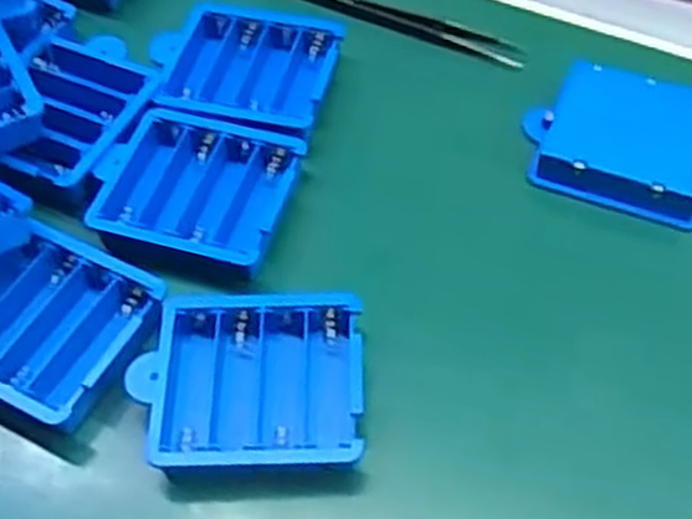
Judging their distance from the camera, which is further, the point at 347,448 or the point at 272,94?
the point at 272,94

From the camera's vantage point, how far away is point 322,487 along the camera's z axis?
1.083 ft

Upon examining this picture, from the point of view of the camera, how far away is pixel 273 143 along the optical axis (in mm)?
391

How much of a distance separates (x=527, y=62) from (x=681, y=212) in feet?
0.324

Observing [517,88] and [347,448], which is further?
[517,88]

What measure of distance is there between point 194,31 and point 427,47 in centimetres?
10.2

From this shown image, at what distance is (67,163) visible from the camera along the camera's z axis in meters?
0.385

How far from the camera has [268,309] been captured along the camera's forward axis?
34.4cm

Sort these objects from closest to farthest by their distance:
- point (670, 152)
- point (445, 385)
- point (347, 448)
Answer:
point (347, 448), point (445, 385), point (670, 152)

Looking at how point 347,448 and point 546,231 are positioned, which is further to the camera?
point 546,231

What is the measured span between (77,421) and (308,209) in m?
0.122

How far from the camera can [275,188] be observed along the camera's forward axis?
1.251 feet

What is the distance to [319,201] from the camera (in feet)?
1.284

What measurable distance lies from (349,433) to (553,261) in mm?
108

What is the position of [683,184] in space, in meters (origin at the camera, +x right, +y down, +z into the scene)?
(0.131, -0.029, 0.374)

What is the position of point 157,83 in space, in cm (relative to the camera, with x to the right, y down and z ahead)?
(-7.8, -7.3, 40.5)

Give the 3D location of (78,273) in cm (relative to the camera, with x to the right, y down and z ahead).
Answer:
(-9.7, 0.5, 35.8)

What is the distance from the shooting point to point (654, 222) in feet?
1.233

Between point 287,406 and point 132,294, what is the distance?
71mm

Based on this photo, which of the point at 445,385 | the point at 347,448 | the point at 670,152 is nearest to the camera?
the point at 347,448

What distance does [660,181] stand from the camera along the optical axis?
0.373 meters

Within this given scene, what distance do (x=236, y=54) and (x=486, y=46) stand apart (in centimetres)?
11.0

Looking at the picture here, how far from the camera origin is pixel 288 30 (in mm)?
427
